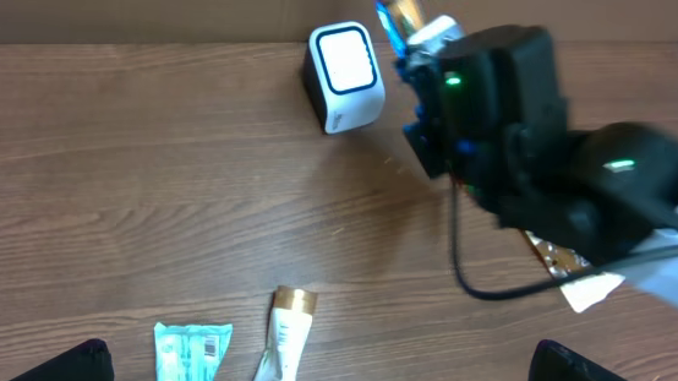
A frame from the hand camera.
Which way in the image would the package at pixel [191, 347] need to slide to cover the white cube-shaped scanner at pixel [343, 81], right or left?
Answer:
right
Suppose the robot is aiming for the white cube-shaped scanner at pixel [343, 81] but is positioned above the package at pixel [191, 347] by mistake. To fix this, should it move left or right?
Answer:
right
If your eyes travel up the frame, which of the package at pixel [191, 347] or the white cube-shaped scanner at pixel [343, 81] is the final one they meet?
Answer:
the white cube-shaped scanner
